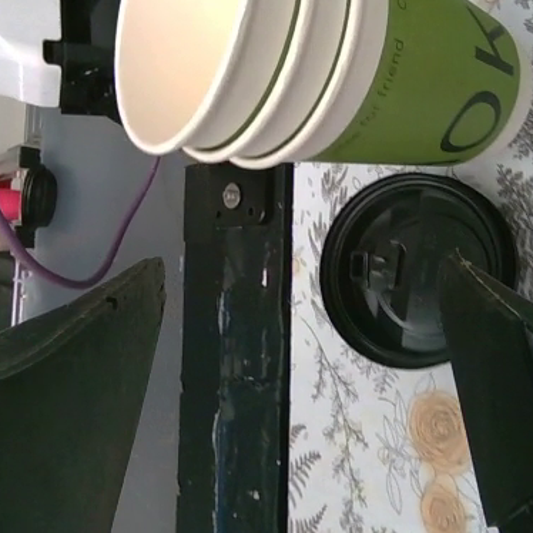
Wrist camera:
> Looking down from my wrist, is the lid seen at [414, 270] off to my left? Return a boolean.
False
> if the hand moves 3 cm straight ahead, does it still fall short of the lid seen at [414, 270]
Return a boolean.
True
